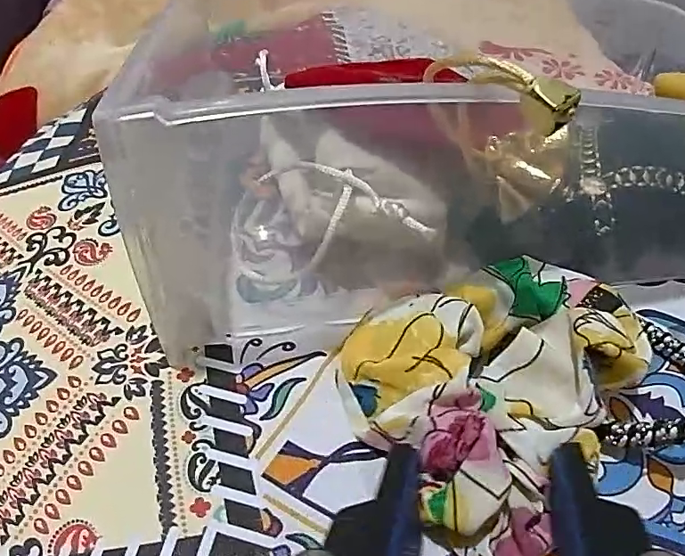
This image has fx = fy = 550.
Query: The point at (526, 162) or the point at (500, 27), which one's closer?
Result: The closer one is the point at (526, 162).
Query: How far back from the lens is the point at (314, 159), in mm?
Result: About 119 millimeters.
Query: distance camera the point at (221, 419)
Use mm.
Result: About 141 millimeters.
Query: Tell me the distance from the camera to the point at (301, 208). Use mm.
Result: Around 128 millimeters.
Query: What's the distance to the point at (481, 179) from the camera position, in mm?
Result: Its depth is about 131 millimeters.
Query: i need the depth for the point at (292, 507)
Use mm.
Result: Estimated at 122 millimeters.
